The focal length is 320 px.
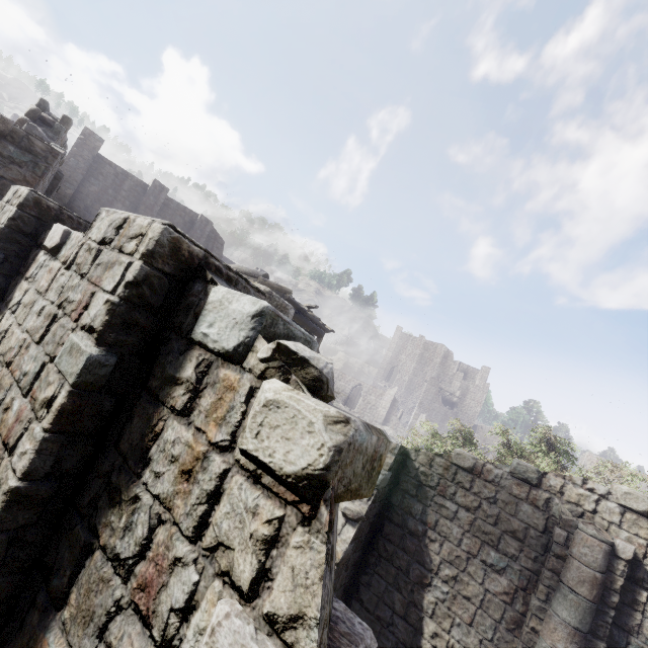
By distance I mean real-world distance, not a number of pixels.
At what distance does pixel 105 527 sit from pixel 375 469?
183 centimetres

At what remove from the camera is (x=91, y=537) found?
2178 mm

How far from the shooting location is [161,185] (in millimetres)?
26000

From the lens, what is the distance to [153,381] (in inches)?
96.8

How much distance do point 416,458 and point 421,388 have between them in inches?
2281

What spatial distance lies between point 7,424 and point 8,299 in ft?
11.0

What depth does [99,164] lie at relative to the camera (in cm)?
2356

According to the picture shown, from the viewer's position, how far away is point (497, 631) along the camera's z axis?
7.82 metres

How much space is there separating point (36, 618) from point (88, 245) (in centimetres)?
280

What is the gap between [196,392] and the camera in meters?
2.20

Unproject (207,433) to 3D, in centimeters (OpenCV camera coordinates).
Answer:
(-73, 69, 203)

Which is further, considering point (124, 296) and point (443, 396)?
point (443, 396)

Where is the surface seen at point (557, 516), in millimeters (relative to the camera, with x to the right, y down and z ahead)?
(5802, 4795, 8055)

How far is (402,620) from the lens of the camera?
28.7ft

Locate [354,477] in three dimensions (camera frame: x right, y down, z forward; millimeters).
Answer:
(171, 848, 1791)

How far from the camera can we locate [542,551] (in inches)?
314

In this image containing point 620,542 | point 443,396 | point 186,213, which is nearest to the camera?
point 620,542

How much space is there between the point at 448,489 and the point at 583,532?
3050 mm

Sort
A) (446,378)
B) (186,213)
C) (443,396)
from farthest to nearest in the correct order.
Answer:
(446,378) → (443,396) → (186,213)

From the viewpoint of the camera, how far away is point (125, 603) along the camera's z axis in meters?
1.86

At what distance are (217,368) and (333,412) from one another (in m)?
0.96

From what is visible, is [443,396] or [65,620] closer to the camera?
[65,620]

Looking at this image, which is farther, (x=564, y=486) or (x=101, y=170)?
(x=101, y=170)
